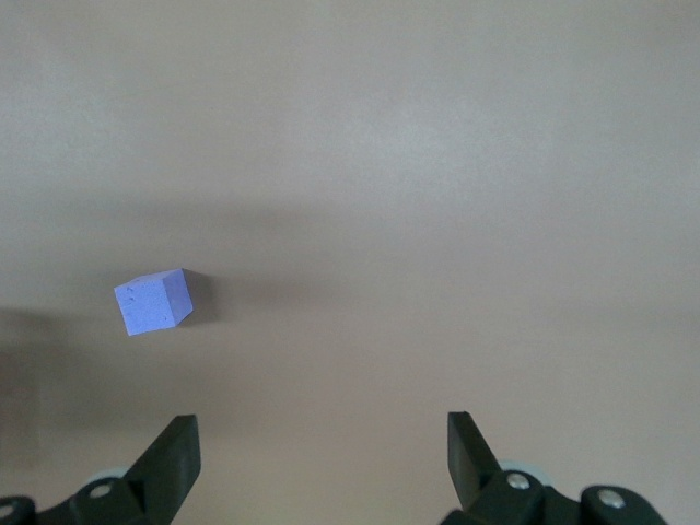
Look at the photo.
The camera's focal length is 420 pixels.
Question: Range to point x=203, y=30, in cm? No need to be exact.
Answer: Looks like 49 centimeters.

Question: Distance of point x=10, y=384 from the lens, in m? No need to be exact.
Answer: 0.58 meters from the camera.

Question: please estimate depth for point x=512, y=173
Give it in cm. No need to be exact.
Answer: That's 54 centimeters.

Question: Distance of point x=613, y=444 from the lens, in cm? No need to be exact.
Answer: 62 centimeters, roughly.

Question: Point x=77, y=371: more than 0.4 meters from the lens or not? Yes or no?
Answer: yes

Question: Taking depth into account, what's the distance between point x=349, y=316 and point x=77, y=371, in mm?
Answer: About 384 millimeters.

